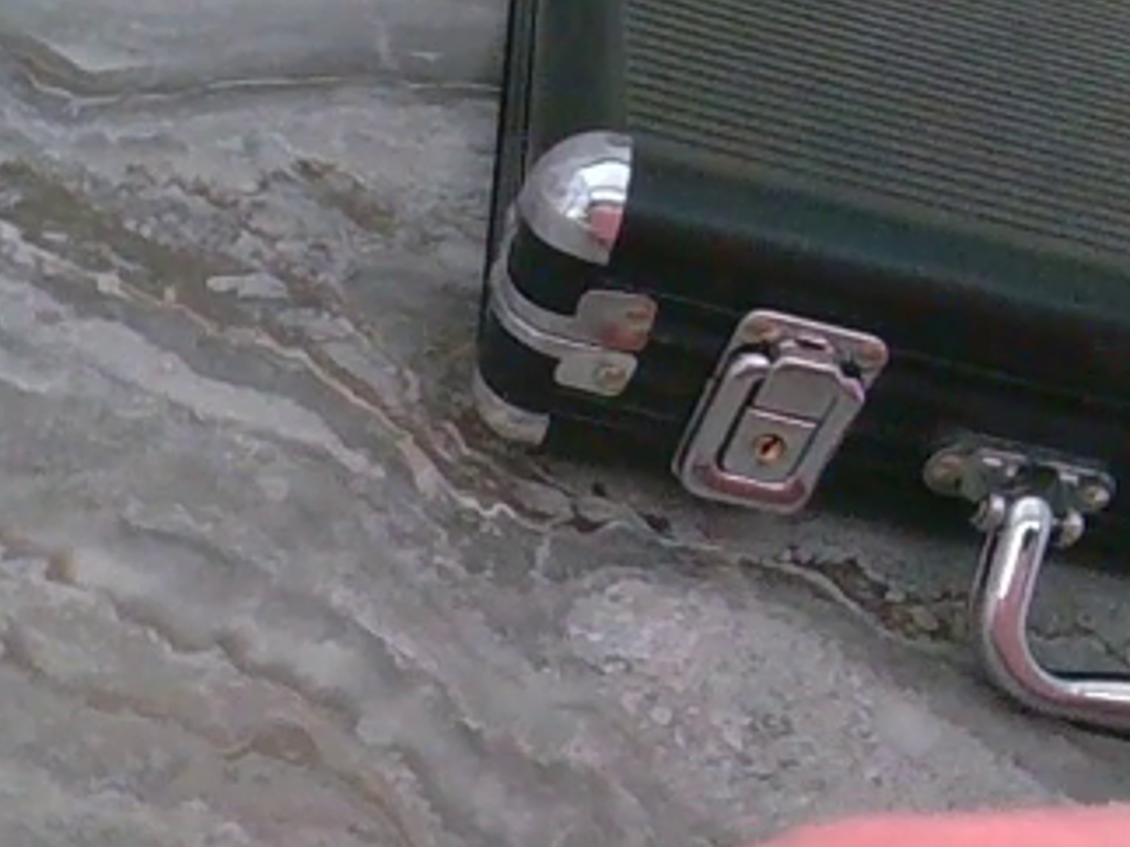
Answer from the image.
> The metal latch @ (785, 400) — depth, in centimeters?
It's about 23.9cm away.
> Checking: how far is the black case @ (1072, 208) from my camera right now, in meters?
The black case @ (1072, 208) sits about 0.248m away.
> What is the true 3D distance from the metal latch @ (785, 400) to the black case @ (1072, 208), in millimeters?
About 67mm apart.
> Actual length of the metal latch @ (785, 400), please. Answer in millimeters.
37mm end to end.
